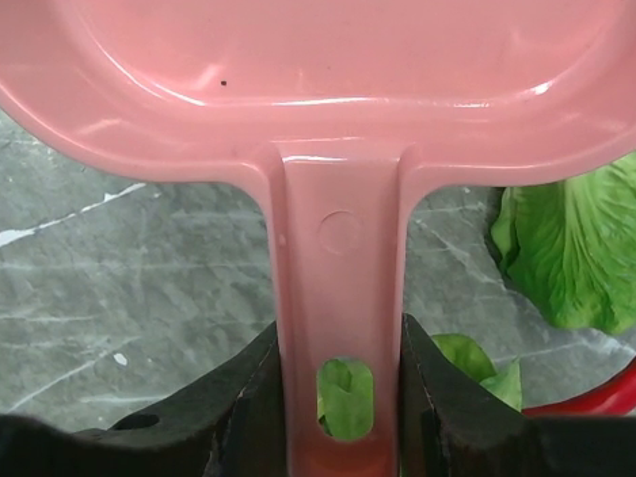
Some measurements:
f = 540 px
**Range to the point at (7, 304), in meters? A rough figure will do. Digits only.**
0.30

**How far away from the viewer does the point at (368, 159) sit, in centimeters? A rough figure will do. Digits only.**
10

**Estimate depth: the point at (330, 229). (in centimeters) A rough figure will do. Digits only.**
11

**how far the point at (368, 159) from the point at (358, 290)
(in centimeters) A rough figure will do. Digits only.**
3

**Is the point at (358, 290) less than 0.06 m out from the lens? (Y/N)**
N

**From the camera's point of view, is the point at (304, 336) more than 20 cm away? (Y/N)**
N

